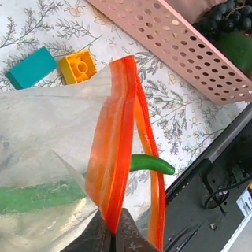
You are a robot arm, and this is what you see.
In reality, the orange brick at (78, 67) is 39 millimetres wide.
